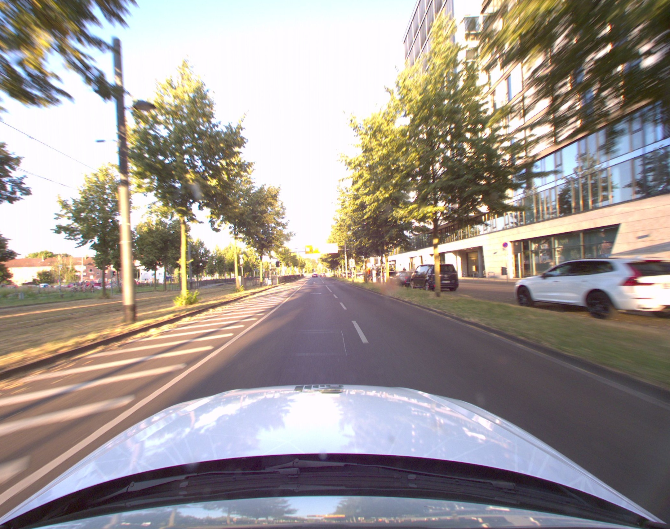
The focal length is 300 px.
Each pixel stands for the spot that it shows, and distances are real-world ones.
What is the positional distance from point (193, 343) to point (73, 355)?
7.13 feet

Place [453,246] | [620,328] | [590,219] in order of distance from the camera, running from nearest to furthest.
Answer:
[620,328] < [590,219] < [453,246]

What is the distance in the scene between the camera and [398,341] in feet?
21.5

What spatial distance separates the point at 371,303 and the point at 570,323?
26.5 feet

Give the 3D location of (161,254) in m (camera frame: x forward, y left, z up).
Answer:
(31.85, 19.17, 1.11)

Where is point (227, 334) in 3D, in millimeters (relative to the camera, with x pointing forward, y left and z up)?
(7401, 2752, -1749)

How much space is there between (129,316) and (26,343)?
15.3 feet

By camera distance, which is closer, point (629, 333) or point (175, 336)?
point (629, 333)

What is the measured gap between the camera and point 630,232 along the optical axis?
19159 millimetres

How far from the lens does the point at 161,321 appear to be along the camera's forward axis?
9.09m

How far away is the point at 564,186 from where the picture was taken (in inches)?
981

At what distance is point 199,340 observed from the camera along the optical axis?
6740 mm

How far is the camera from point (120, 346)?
6288mm

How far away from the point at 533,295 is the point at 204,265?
73422 mm

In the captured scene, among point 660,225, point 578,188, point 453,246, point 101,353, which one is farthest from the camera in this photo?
point 453,246

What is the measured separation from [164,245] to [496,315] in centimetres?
3272

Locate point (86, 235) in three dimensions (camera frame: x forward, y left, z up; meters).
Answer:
(20.52, 17.99, 2.06)

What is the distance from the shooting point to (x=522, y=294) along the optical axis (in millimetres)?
11573

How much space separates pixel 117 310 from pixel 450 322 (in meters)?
14.0

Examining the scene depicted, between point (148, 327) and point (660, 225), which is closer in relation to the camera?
point (148, 327)

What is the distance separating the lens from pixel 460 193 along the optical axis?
1255cm

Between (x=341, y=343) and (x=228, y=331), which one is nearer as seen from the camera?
(x=341, y=343)

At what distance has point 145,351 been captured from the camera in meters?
5.84
